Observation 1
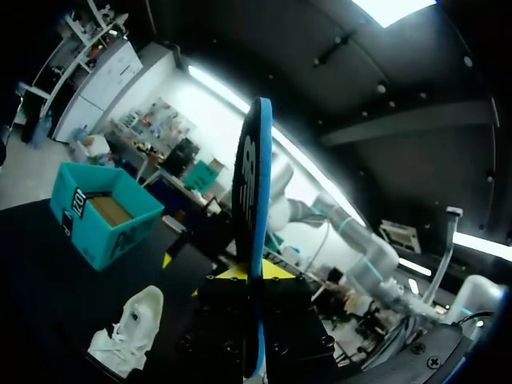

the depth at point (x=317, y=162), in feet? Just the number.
10.4
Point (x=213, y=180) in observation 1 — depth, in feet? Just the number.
9.2
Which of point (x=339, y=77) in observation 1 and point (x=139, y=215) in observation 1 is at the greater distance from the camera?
point (x=339, y=77) in observation 1
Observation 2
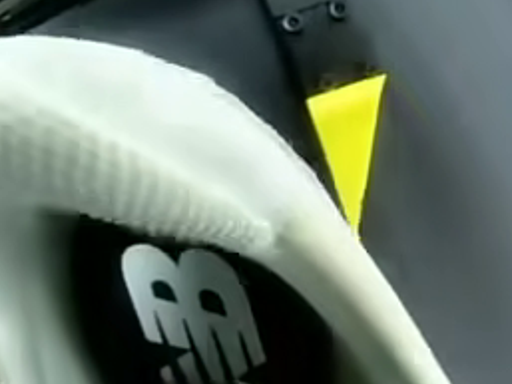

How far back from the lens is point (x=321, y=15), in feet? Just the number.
0.3
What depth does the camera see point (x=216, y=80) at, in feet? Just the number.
0.5
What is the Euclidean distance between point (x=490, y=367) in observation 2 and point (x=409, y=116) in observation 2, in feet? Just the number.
0.3
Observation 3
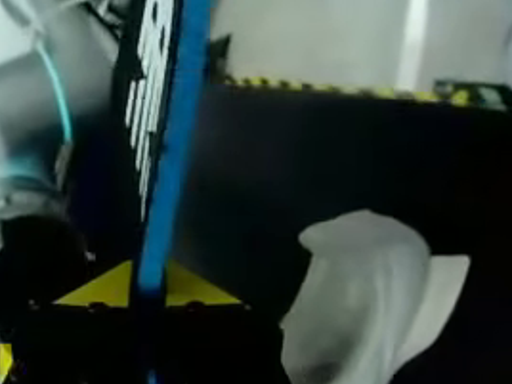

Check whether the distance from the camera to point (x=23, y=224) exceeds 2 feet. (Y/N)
N.
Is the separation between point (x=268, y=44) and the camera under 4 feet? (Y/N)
N.
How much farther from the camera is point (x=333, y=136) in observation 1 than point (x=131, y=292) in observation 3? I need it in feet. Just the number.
8.6
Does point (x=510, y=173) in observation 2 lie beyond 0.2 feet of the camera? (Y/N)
Y.
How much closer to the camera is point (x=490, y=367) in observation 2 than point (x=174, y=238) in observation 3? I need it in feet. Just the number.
1.8
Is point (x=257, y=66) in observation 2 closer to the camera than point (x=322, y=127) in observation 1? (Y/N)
Y.
